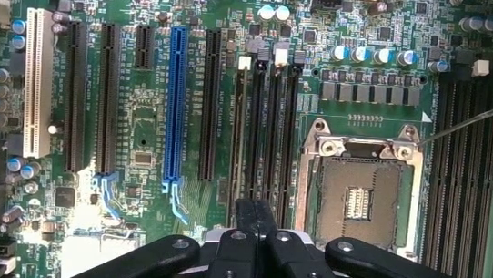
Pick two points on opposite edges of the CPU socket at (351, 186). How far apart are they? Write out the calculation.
Physical size ~ 7.8 cm
Edges: (297, 182), (419, 192)
Size in pixels = sqrt((419 - 297)**2 + (192 - 182)**2) = 122 px
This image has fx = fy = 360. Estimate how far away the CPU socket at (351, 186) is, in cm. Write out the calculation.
Distance from the camera = focal length * physical size / size in pixels = 360 * 7.8 / 122 = 23.0 cm
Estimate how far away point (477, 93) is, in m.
0.215
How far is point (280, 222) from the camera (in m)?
0.220
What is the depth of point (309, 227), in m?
0.222
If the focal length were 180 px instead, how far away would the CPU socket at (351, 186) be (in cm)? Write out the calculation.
Distance from the camera = focal length * physical size / size in pixels = 180 * 7.8 / 122 = 11.5 cm
